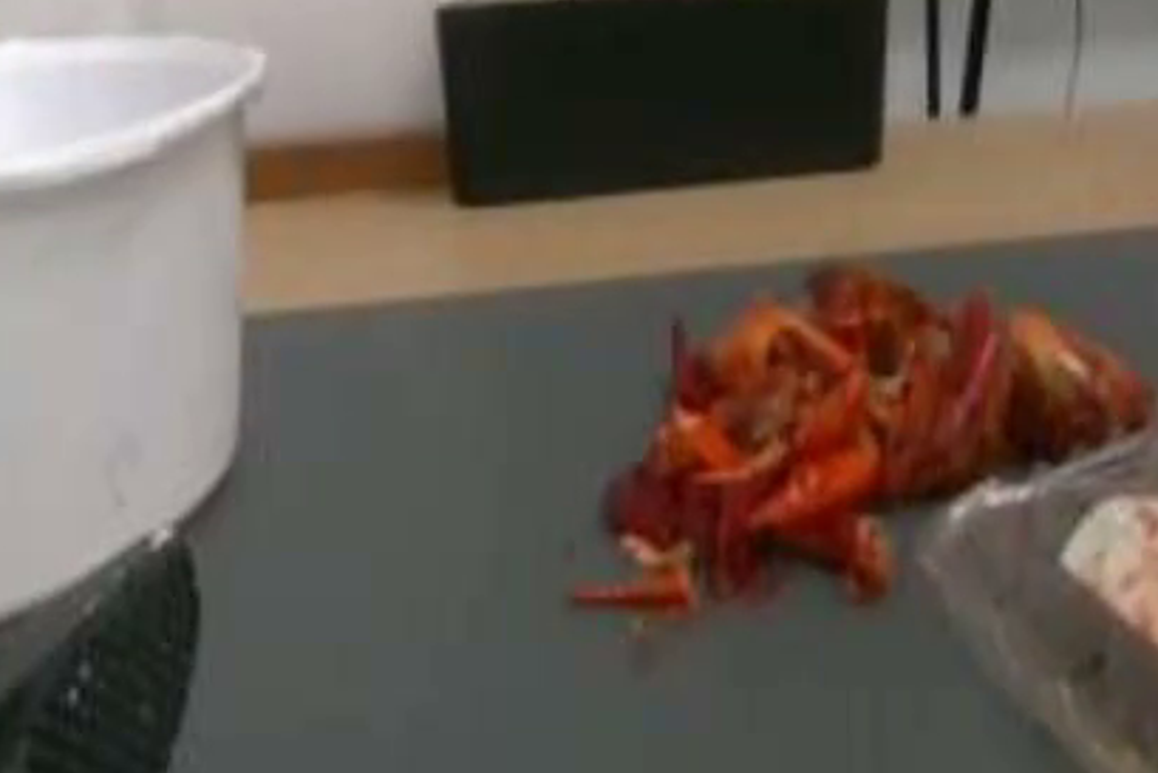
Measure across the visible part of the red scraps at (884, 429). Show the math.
Real size ≈ 13.3 cm
Opposite edges: (646, 449), (1151, 407)
Size in pixels = √((1151 - 646)² + (449 - 407)²) = 507 px
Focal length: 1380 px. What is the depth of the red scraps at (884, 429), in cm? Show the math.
Depth = focal length × real size / size in pixels = 1380 × 13.3 / 507 = 36.2 cm
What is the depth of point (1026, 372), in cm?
36.3
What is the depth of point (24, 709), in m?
0.094
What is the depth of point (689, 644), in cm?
29.8
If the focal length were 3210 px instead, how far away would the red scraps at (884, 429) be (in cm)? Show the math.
Depth = focal length × real size / size in pixels = 3210 × 13.3 / 507 = 84.2 cm
